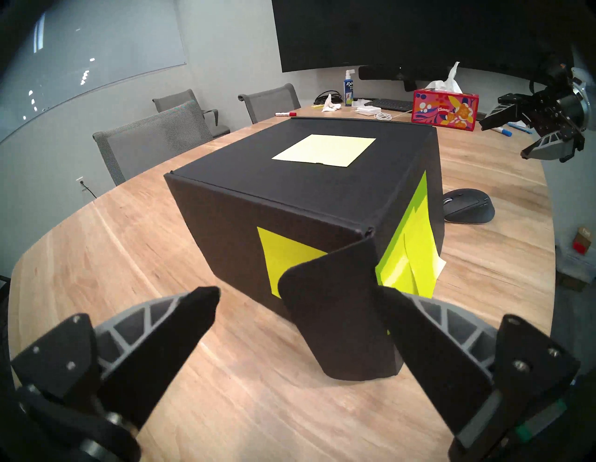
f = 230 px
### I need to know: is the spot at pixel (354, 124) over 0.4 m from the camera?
nope

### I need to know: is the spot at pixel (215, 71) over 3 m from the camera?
nope

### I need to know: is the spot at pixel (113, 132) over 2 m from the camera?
nope

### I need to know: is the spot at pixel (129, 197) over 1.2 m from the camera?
nope

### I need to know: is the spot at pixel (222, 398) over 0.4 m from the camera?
nope

